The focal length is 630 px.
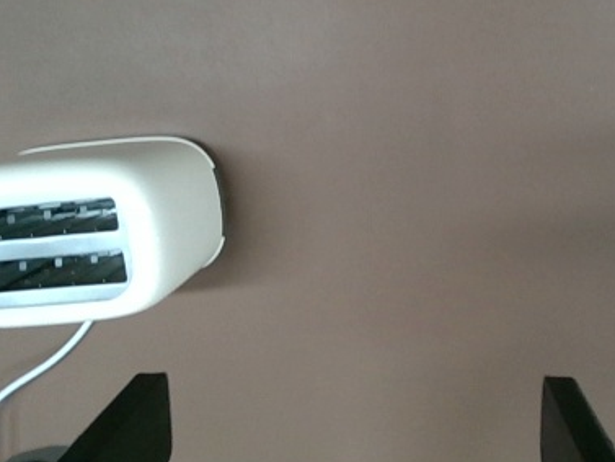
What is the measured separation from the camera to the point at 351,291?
650 mm

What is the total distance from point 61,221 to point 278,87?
0.739ft

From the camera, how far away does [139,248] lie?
0.524 meters

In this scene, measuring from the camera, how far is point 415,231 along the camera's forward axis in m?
0.624

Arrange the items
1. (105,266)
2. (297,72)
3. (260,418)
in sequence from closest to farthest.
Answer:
(105,266) < (297,72) < (260,418)

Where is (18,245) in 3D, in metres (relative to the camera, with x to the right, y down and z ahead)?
(-0.235, 0.010, 0.559)

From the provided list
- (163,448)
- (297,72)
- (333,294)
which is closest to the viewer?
(163,448)

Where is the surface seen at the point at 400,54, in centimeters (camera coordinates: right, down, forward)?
(8.9, -16.8, 58.7)

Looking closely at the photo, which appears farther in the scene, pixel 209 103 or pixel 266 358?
pixel 266 358

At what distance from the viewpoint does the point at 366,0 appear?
581mm

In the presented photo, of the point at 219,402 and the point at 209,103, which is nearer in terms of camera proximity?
the point at 209,103

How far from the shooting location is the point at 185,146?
2.078 feet

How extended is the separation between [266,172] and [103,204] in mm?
161

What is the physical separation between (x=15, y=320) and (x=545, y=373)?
493mm

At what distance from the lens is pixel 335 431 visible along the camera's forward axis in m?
0.688

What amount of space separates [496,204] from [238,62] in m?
0.287

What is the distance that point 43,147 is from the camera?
66.8 cm

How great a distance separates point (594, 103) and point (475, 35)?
0.132m

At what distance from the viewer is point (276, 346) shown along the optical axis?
677 millimetres

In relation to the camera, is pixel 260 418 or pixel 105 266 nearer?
pixel 105 266

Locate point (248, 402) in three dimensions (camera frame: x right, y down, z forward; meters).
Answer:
(-0.059, 0.179, 0.697)

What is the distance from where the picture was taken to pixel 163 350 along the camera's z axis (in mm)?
699

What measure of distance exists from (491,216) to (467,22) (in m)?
0.190
